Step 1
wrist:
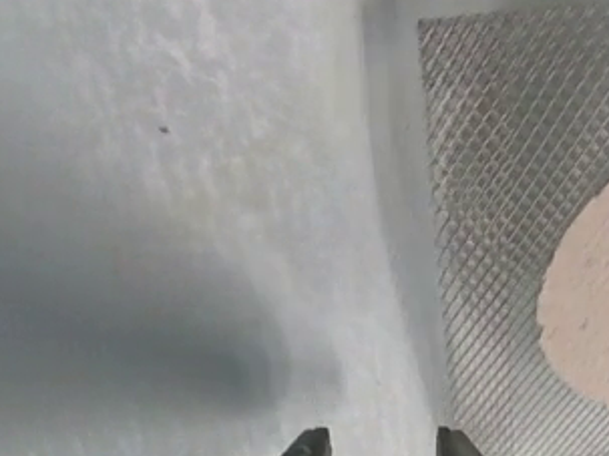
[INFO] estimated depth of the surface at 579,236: 151 mm.
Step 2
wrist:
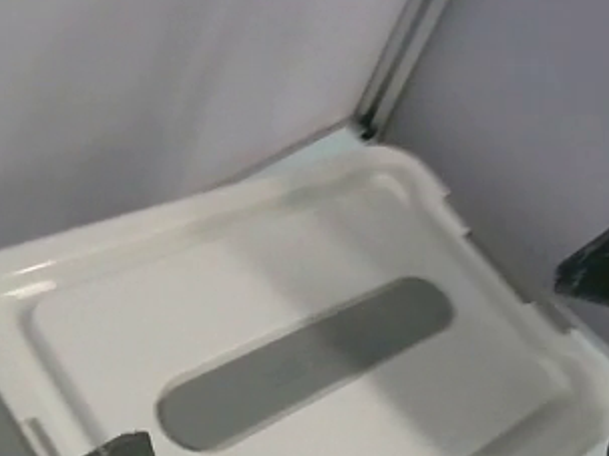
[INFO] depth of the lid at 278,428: 325 mm.
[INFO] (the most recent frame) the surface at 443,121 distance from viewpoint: 720 mm.
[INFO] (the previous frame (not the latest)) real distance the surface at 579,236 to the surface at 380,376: 51 mm.
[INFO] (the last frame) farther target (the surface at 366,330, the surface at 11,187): The surface at 11,187.
